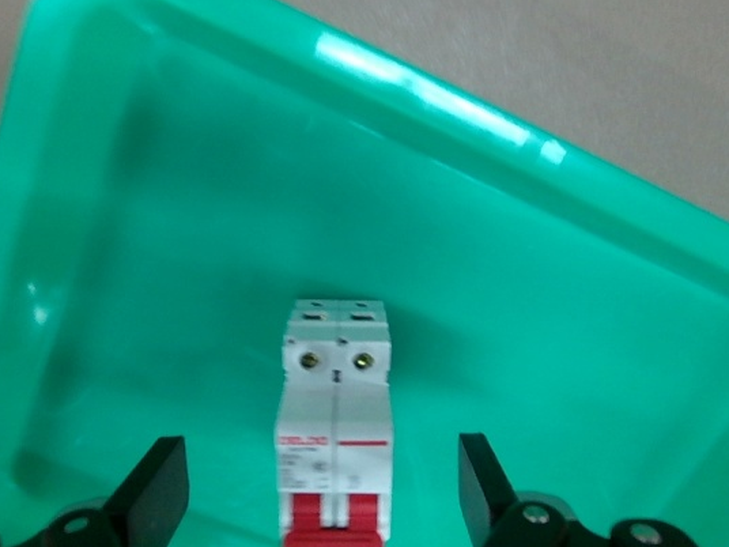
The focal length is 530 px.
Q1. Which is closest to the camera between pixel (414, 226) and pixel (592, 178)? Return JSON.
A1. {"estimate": "pixel (592, 178)"}

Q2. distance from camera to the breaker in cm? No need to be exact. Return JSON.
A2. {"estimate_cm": 16}

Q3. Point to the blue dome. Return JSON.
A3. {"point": null}

